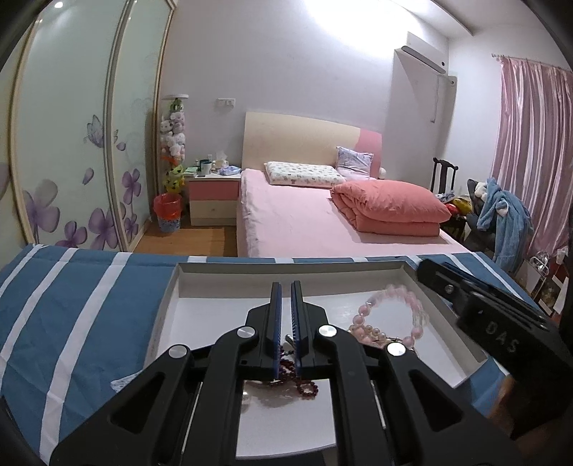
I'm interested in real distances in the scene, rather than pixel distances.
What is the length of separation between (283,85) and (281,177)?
3.193ft

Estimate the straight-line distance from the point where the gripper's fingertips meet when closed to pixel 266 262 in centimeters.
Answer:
14.5

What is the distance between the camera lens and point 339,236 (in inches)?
43.64

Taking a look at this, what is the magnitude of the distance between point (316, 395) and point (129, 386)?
6.41 inches

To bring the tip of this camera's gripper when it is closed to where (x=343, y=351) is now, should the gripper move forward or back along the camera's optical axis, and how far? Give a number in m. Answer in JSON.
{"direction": "back", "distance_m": 0.067}

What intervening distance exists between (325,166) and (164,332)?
82.56 inches

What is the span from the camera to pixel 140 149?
1463 millimetres

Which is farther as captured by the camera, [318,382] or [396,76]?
[396,76]

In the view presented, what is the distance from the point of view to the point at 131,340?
0.548 feet

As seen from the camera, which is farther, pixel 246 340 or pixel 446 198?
pixel 446 198

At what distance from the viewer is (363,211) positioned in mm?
1135

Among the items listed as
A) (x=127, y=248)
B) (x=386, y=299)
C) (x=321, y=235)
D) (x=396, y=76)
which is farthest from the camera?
(x=396, y=76)

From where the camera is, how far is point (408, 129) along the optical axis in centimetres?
220.7

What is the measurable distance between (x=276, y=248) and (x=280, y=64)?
1.820 metres

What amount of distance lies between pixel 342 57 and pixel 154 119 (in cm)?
196.0

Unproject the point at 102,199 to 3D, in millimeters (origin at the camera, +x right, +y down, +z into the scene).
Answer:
(-1134, -204, 1003)

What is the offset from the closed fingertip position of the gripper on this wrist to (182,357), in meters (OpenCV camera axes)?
(-0.034, 0.007, -0.071)

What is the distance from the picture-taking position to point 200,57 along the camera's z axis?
4.802 feet

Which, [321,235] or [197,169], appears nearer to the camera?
[321,235]

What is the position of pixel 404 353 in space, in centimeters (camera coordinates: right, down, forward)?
(4.1, 4.2, 6.0)

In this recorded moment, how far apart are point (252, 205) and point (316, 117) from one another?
50.70 inches

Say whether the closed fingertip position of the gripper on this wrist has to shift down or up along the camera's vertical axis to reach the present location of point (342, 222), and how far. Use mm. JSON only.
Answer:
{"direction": "up", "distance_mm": 94}

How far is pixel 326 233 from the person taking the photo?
111.8cm

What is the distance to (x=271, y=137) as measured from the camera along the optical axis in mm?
1931

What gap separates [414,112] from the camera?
2.113 m

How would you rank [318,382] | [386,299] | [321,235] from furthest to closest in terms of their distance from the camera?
1. [321,235]
2. [386,299]
3. [318,382]

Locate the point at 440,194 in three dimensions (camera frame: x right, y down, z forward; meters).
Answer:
(1.734, -0.428, 2.014)
